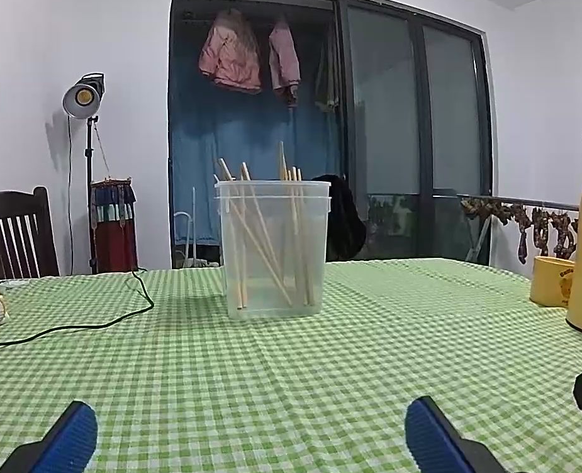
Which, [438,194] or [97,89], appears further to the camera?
[438,194]

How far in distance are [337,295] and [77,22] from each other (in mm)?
2150

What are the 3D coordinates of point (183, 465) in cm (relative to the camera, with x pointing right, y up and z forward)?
(-6.3, -13.6, 19.5)

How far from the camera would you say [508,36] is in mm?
2619

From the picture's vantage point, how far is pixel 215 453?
0.210 meters

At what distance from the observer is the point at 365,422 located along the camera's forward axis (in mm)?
252

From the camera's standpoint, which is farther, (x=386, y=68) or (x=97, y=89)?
(x=386, y=68)

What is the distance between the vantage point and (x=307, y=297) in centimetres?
51.2

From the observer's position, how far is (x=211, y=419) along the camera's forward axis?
0.252 m

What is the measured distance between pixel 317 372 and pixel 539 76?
324.0 centimetres

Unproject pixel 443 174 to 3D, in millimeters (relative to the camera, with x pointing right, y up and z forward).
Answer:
(1117, 479, 2667)

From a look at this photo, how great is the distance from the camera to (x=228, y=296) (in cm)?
49.4

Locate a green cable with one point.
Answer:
(33,337)

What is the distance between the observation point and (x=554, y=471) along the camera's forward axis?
0.172m

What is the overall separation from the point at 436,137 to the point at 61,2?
254.5 cm

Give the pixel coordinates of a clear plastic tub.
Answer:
(274, 249)

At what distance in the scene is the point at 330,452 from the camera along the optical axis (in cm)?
21.6

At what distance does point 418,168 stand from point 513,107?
1116 millimetres

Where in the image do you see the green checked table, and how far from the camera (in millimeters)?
(253, 406), 274 millimeters

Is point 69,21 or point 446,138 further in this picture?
point 446,138
